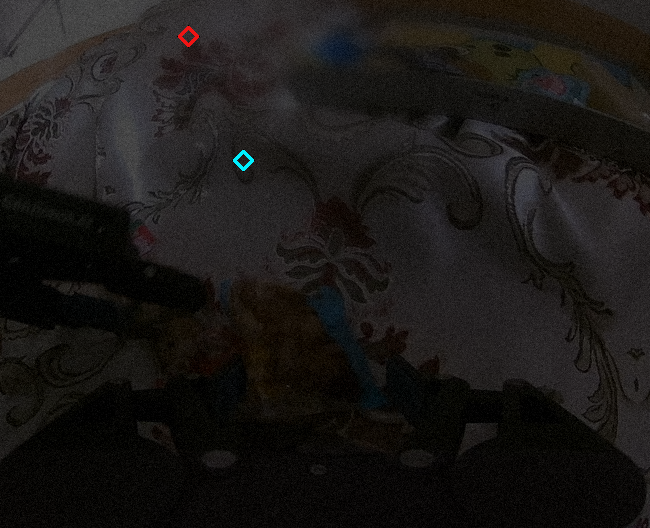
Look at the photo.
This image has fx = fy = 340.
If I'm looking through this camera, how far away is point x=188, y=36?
30.1 cm

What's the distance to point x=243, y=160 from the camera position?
21.2 cm

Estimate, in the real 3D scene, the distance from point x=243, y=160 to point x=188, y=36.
23.9 cm

